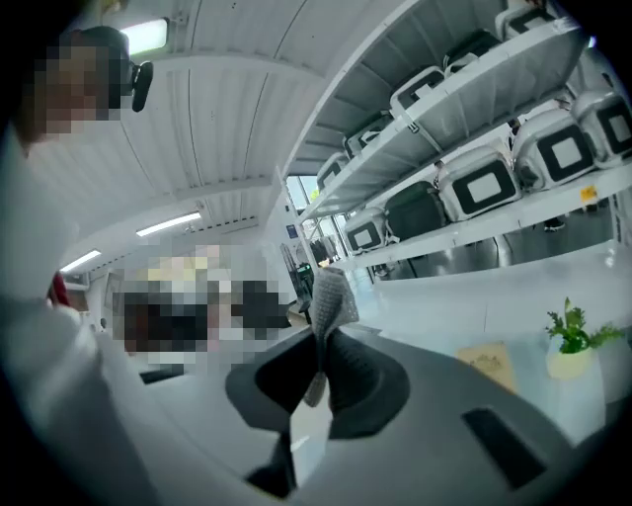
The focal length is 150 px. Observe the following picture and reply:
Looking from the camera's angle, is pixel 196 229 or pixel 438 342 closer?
pixel 438 342

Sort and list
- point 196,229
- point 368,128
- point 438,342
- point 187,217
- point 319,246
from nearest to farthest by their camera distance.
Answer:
point 438,342 < point 368,128 < point 187,217 < point 196,229 < point 319,246

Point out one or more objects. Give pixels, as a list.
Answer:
- grey woven cloth (331, 295)

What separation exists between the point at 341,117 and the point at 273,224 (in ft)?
12.817

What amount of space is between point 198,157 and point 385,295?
266.9cm

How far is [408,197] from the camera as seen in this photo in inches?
25.10

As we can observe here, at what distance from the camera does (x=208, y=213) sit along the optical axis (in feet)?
9.285

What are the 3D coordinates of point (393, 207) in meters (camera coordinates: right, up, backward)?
(0.368, 0.220, -0.701)

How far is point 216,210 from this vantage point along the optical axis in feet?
9.345

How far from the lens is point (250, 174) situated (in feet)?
7.576

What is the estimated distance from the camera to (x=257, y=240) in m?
3.985

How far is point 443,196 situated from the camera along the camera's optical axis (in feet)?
1.641

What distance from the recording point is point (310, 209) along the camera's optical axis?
94.5 cm

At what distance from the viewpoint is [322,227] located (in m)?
5.363

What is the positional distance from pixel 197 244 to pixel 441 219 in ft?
15.075

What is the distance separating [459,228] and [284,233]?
14.350ft

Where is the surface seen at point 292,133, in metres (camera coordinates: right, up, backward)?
(-0.384, 1.554, -1.671)

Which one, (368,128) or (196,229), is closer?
(368,128)
